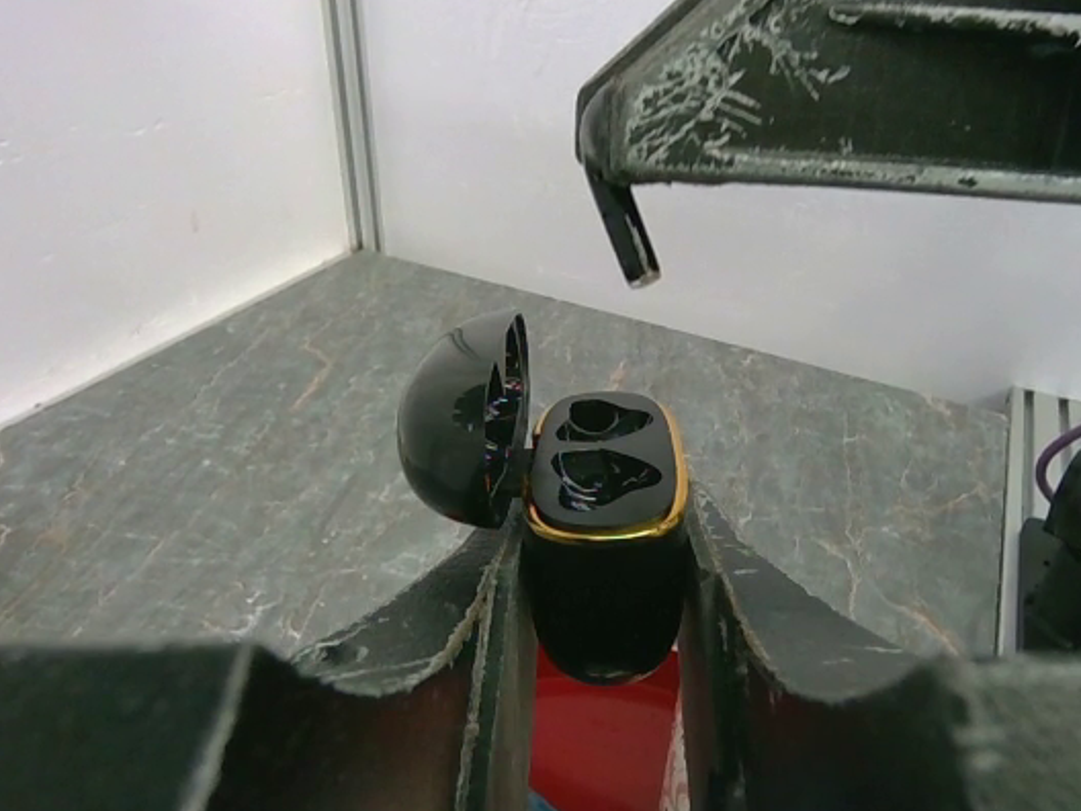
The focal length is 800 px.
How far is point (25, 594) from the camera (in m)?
0.465
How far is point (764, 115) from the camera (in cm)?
11.4
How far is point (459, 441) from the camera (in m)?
0.100
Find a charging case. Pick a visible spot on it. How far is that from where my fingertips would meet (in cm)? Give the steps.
Where the fingertips would meet: at (612, 503), depth ≈ 14.9 cm
Charging case: at (600, 605), depth ≈ 10.9 cm
Ahead = object depth - fingertip depth = 10.9 - 14.9 = -4.0 cm
Right of the fingertips ≈ -0.1 cm
Down from the fingertips ≈ 0.9 cm
Straight-line distance = √(ahead² + right² + down²) = √((-4.0)² + (-0.1)² + 0.9²) = 4.1 cm
